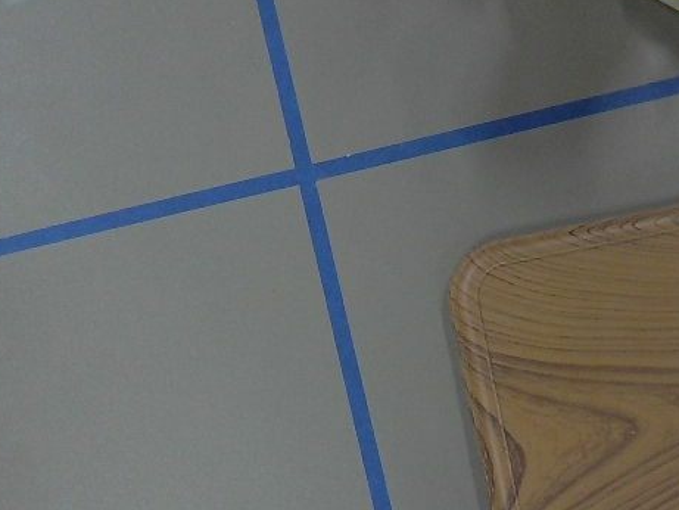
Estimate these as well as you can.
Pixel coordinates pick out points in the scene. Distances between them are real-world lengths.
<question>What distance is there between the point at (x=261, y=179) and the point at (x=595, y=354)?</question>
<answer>21.4 cm.</answer>
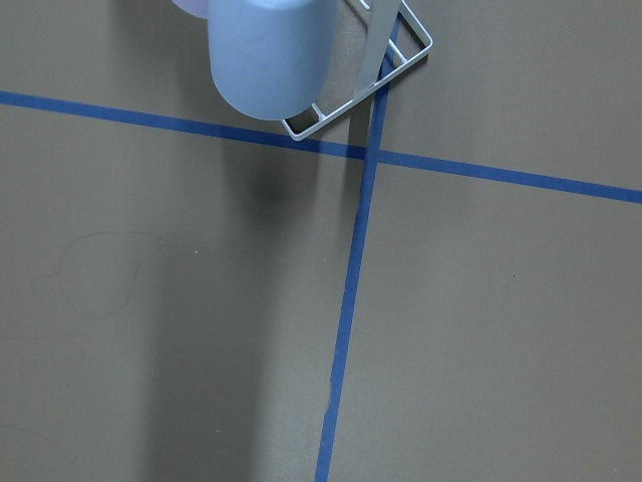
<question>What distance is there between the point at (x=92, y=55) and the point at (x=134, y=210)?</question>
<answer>12.9 cm.</answer>
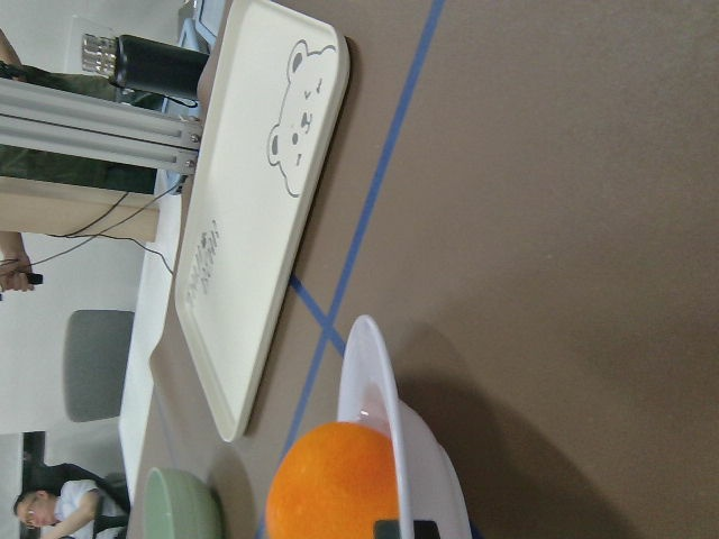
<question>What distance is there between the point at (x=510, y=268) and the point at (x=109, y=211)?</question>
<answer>122.8 cm.</answer>
